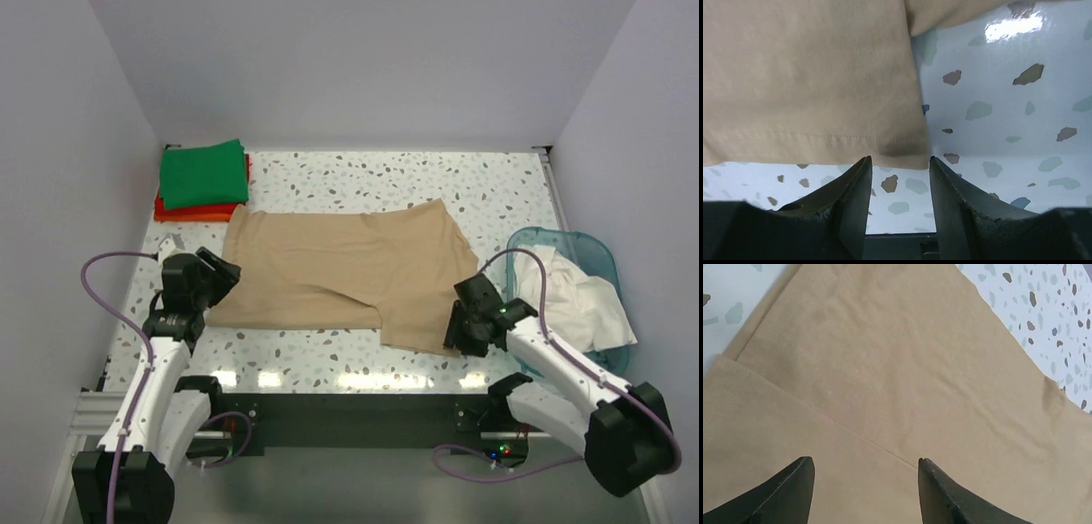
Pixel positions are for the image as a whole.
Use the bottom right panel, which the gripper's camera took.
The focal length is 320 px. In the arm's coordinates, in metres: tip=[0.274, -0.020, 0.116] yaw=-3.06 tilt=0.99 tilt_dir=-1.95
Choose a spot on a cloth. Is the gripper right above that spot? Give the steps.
Cloth: at (885, 360)
Spot straight below the gripper: (789, 443)
Error right in the picture: about 0.088 m
Error up in the picture: about 0.071 m
Picture right, in the arm's axes = (cos(yaw), sin(yaw)) = (cos(-3.06), sin(-3.06)) = (-0.997, -0.082)
Picture up, in the arm's axes = (-sin(yaw), cos(yaw)) = (0.082, -0.997)
Move = error right * picture right + error up * picture up = 0.088 * (-0.997, -0.082) + 0.071 * (0.082, -0.997) = (-0.082, -0.078) m
New position = tip + move = (0.274, -0.020) + (-0.082, -0.078) = (0.192, -0.098) m
Distance to move = sqrt((-0.082)^2 + (-0.078)^2) = 0.113 m
Lined up (within 0.02 m)? 0.113 >= 0.02, so no
